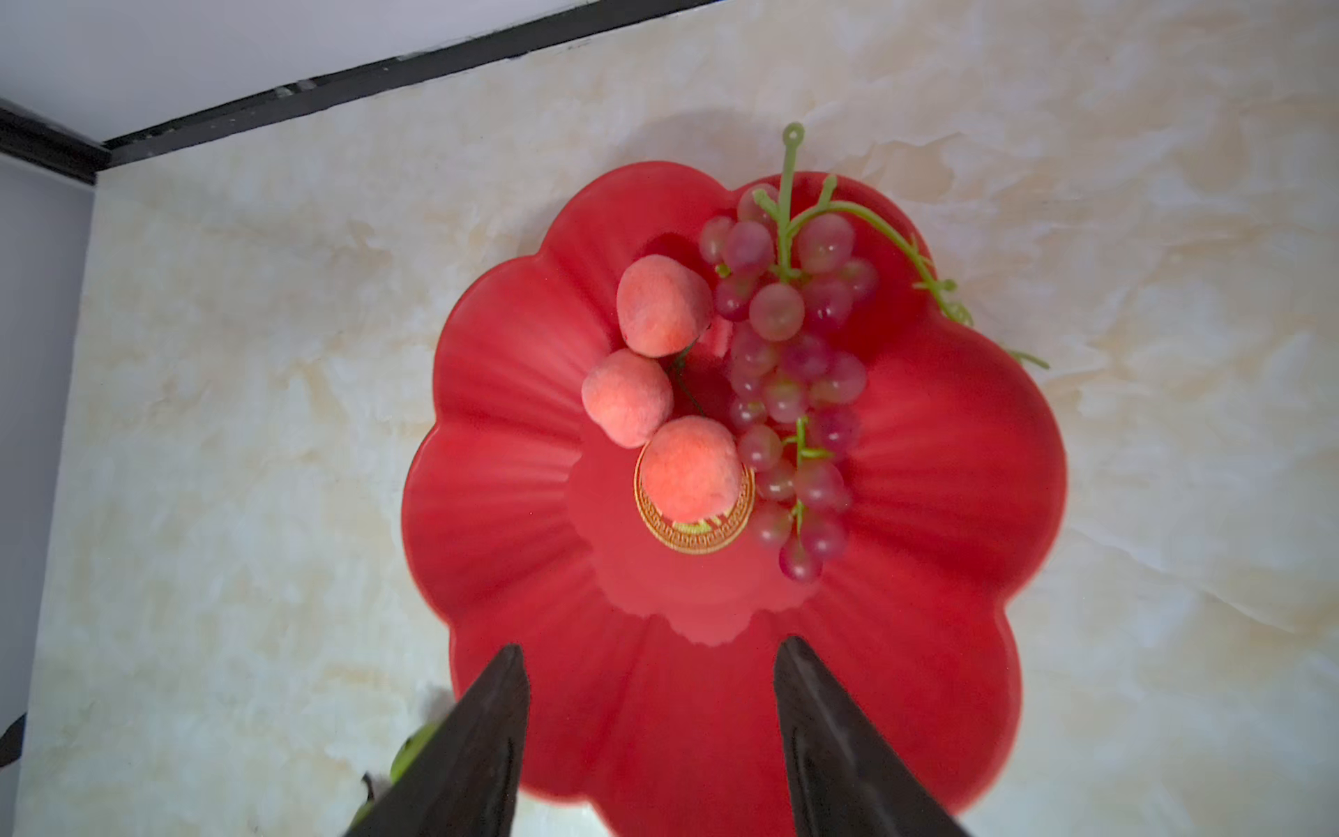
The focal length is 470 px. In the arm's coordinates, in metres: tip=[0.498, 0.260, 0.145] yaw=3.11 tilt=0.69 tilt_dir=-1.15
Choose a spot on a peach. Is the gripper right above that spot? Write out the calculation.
Peach: at (662, 300)
Where the gripper would land: (745, 556)
Gap right in the image ≈ -0.023 m
Gap up in the image ≈ 0.101 m
Image right, in the arm's axes = (cos(yaw), sin(yaw)) = (cos(3.11), sin(3.11)) = (-1.000, 0.032)
Image up, in the arm's axes = (-sin(yaw), cos(yaw)) = (-0.032, -1.000)
Move = gap right * image right + gap up * image up = -0.023 * (-1.000, 0.032) + 0.101 * (-0.032, -1.000) = (0.020, -0.102) m
Target = tip + move = (0.498, 0.260) + (0.020, -0.102) = (0.518, 0.158) m
Distance to move = sqrt(0.020^2 + (-0.102)^2) = 0.104 m
Lined up (within 0.02 m)? 0.104 >= 0.02, so no
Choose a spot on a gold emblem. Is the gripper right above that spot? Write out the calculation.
Gold emblem: at (704, 536)
Where the gripper would land: (745, 556)
Gap right in the image ≈ -0.019 m
Gap up in the image ≈ 0.008 m
Image right, in the arm's axes = (cos(yaw), sin(yaw)) = (cos(3.11), sin(3.11)) = (-1.000, 0.032)
Image up, in the arm's axes = (-sin(yaw), cos(yaw)) = (-0.032, -1.000)
Move = gap right * image right + gap up * image up = -0.019 * (-1.000, 0.032) + 0.008 * (-0.032, -1.000) = (0.019, -0.009) m
Target = tip + move = (0.498, 0.260) + (0.019, -0.009) = (0.517, 0.251) m
Distance to move = sqrt(0.019^2 + (-0.009)^2) = 0.021 m
Lined up (within 0.02 m)? 0.021 >= 0.02, so no
